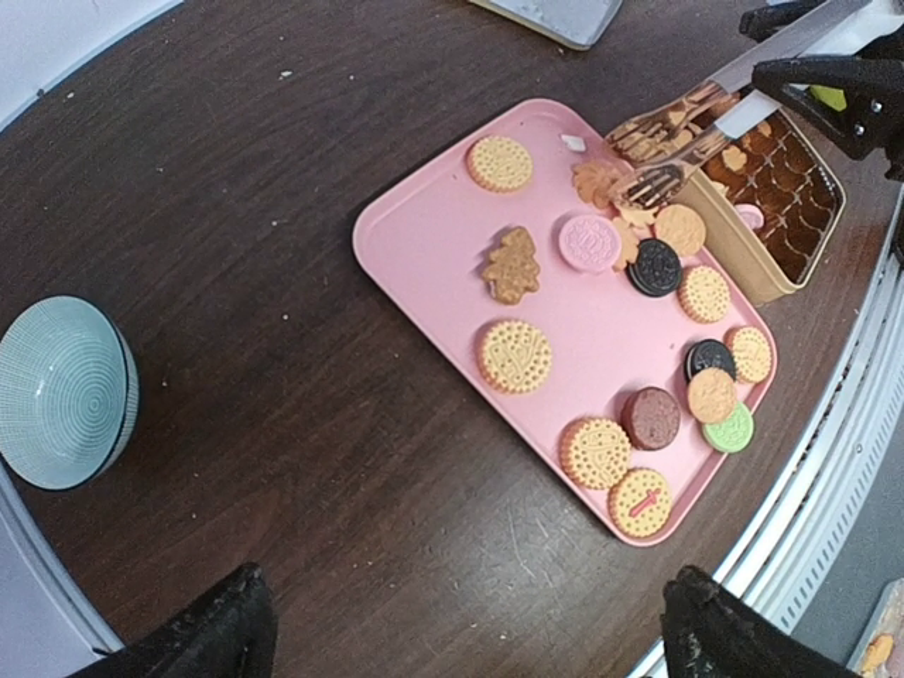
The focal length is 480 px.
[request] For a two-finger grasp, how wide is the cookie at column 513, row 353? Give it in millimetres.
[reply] Looks like 49 millimetres.
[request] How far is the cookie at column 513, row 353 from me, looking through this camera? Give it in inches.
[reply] Around 11.8 inches.
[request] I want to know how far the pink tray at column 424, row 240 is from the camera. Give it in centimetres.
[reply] It's 31.4 centimetres away.
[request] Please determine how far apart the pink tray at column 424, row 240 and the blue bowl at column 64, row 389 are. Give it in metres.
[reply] I'd say 0.260 metres.
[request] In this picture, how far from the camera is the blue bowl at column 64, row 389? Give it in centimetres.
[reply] Around 22.5 centimetres.
